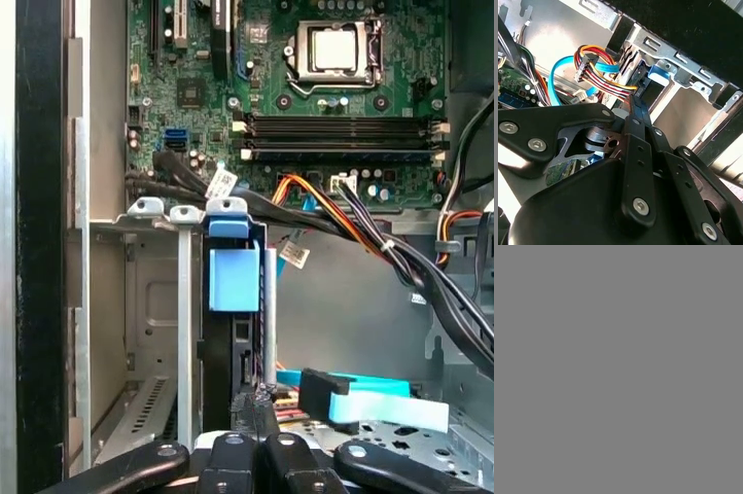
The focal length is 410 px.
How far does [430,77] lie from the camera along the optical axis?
1.035 feet

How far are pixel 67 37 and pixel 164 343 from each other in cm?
23.0

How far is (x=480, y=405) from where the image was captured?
0.921 ft

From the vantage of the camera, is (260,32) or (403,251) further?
(260,32)

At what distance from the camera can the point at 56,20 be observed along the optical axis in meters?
0.152

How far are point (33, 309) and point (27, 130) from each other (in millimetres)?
68

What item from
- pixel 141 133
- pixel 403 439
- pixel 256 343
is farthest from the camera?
pixel 141 133

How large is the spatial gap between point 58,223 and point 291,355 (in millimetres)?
234

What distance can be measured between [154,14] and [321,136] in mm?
154

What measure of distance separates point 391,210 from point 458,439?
0.165 meters

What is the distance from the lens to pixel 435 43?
321 mm

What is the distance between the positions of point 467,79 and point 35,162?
30.6 cm

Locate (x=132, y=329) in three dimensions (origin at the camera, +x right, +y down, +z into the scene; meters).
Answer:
(-0.092, 0.066, 0.319)

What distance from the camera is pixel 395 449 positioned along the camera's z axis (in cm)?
24.4

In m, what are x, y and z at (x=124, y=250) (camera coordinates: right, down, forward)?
(-0.096, 0.003, 0.313)

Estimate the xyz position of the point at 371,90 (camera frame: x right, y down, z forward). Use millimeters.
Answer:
(95, -120, 317)

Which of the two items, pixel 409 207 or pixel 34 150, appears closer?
pixel 34 150

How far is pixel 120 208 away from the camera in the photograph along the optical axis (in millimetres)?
291

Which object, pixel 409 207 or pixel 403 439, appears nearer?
pixel 403 439

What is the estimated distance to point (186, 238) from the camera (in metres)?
0.174

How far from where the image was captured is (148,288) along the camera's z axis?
0.322 m

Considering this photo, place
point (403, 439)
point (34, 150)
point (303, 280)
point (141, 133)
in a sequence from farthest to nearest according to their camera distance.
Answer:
1. point (303, 280)
2. point (141, 133)
3. point (403, 439)
4. point (34, 150)

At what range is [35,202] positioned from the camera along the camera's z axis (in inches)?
5.94
